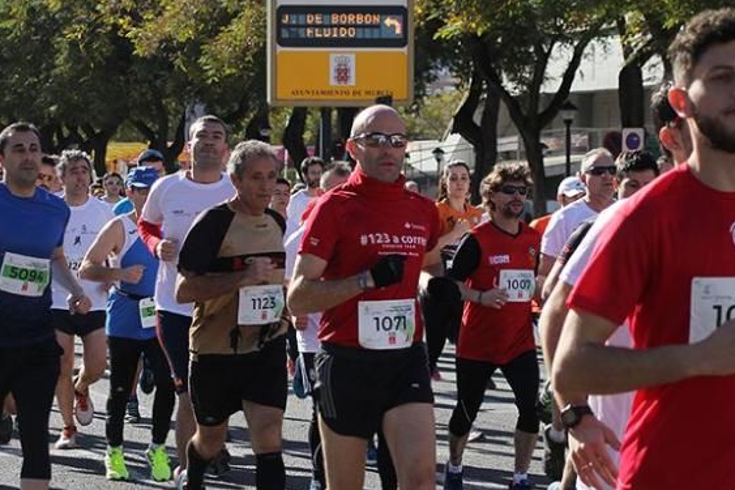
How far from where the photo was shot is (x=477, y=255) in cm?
1004

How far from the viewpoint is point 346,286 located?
687 centimetres

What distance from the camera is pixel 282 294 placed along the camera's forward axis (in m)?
8.59

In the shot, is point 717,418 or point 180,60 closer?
point 717,418

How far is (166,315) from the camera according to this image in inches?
389

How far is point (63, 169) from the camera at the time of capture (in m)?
13.1

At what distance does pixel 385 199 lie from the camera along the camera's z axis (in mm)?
7114

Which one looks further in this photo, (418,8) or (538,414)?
(418,8)

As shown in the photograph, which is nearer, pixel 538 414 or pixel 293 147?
pixel 538 414

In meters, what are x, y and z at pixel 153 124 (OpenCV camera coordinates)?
(-5.64, -3.16, 50.14)

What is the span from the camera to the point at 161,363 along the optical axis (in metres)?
10.7

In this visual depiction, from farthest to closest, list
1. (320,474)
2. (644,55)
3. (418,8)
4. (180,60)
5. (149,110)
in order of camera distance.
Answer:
(149,110)
(180,60)
(644,55)
(418,8)
(320,474)

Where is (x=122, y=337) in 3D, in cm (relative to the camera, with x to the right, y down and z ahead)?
(-145, 55, 1128)

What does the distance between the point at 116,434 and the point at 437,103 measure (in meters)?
64.8

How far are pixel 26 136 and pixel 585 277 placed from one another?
4.90 m

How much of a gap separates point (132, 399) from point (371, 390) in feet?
24.0

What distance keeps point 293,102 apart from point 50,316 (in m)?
15.3

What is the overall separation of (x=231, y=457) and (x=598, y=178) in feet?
11.2

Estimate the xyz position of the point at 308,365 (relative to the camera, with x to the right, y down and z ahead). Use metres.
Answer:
(-0.35, 0.71, 11.33)

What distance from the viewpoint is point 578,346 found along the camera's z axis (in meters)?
4.10

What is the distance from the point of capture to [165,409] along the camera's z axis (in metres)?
10.6

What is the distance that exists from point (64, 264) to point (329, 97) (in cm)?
1496

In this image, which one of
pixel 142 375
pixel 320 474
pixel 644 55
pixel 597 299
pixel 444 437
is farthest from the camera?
pixel 644 55
